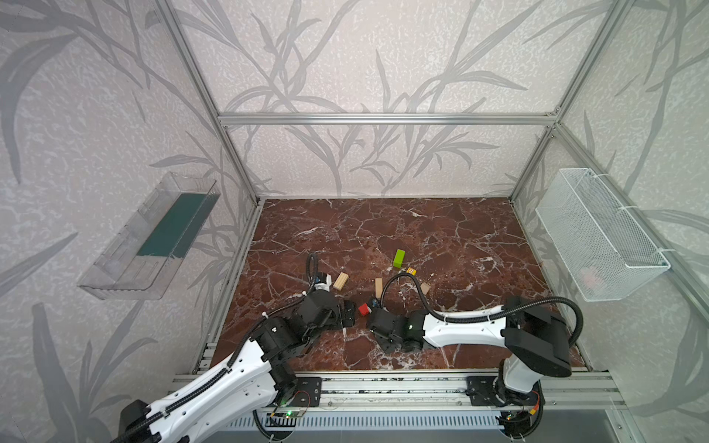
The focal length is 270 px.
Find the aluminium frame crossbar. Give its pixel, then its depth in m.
(225, 119), 0.957 m
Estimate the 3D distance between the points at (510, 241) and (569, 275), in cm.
33.0
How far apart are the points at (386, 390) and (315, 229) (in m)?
0.639
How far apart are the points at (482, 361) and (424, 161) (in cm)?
75.9
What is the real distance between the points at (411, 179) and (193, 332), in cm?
98.4
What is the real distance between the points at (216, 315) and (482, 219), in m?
1.092
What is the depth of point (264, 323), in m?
0.560
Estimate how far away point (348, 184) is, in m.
1.231
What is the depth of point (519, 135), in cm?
105.2
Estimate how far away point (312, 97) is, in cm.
92.7
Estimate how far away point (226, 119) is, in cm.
95.9
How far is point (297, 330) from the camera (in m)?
0.570
